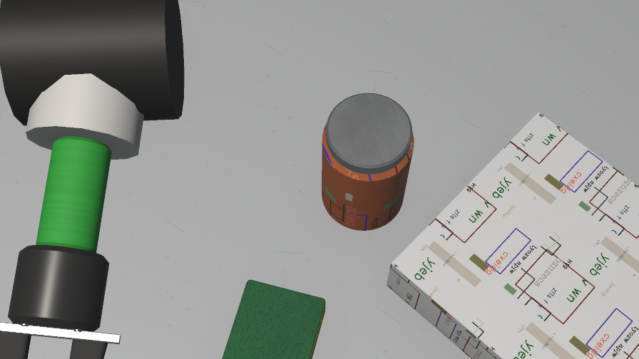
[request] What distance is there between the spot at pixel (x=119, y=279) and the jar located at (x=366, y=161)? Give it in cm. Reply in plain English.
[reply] Going straight from the spot at pixel (x=119, y=279) to the jar located at (x=366, y=161) covers 26.8 centimetres.
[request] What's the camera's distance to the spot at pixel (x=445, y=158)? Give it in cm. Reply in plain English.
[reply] The distance between the camera and the spot at pixel (x=445, y=158) comes out to 92.3 centimetres.
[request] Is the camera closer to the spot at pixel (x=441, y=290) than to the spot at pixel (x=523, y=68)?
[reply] Yes.
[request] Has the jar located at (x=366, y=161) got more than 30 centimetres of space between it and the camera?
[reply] Yes.
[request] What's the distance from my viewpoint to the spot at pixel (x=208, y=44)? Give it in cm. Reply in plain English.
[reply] The range from the camera to the spot at pixel (x=208, y=44) is 98.2 centimetres.
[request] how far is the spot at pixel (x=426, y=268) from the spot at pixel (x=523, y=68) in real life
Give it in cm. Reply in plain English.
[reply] Going straight from the spot at pixel (x=523, y=68) to the spot at pixel (x=426, y=268) covers 27.8 centimetres.
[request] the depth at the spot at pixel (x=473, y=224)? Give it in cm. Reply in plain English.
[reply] Relative to the camera, the spot at pixel (x=473, y=224) sits at a depth of 82.8 centimetres.
